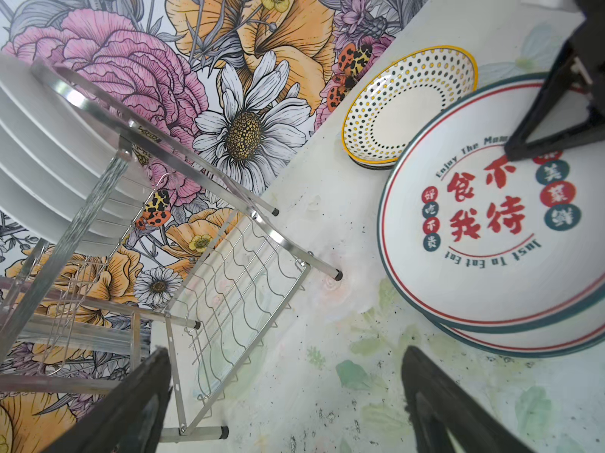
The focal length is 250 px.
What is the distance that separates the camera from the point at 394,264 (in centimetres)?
27.4

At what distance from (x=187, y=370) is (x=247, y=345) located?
0.622ft

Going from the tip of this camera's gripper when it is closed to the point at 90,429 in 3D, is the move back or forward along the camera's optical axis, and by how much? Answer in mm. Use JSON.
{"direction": "back", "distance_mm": 36}

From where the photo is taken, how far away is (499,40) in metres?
0.413

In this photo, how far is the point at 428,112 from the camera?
400 millimetres

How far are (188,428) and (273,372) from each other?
0.142 m

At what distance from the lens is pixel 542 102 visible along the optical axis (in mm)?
193

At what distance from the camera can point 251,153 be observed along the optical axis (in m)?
0.595

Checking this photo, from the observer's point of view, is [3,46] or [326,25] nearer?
[3,46]

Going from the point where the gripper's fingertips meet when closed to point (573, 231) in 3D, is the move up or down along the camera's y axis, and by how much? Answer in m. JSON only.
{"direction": "up", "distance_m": 0.045}

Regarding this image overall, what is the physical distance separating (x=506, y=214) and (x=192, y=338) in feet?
2.014

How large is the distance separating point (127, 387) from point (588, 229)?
0.272m

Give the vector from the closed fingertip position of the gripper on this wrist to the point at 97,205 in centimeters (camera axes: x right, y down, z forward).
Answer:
(-16.0, -6.4, 10.1)

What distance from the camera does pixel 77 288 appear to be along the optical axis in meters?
0.590

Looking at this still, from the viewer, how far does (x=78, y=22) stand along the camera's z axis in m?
0.366

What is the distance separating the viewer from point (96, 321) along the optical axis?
661mm

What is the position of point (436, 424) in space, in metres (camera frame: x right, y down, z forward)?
(0.042, 0.058, 0.085)

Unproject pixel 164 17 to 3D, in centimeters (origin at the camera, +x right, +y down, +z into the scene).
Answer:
(-23.2, -32.9, 40.5)

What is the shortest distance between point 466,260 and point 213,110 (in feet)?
1.635

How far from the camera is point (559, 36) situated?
36.0 cm

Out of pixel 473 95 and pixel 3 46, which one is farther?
pixel 3 46

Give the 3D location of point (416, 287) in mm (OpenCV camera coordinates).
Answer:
(107, 53, 251)

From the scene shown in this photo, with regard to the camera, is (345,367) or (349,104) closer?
(345,367)

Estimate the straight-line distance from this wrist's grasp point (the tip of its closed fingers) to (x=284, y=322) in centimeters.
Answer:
36.8

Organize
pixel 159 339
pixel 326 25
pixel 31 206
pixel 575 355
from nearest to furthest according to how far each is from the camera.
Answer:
1. pixel 31 206
2. pixel 575 355
3. pixel 326 25
4. pixel 159 339

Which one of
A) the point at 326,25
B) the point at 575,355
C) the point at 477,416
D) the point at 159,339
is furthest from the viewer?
the point at 159,339

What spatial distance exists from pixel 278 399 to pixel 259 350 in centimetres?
8.2
